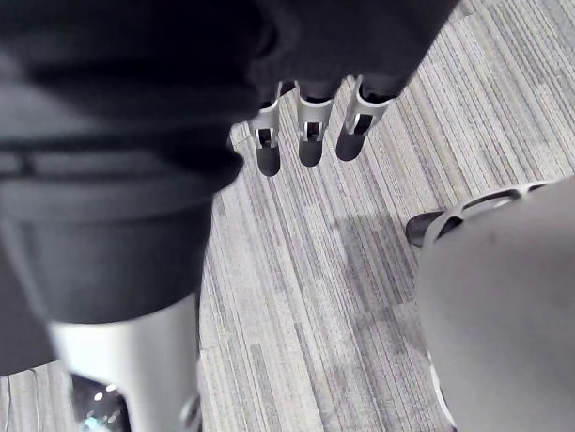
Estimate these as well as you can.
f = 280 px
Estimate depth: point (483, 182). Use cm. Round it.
51 centimeters

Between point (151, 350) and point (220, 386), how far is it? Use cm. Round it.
71 centimeters

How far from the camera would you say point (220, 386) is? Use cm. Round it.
66 centimeters

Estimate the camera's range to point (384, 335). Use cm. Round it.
54 centimeters

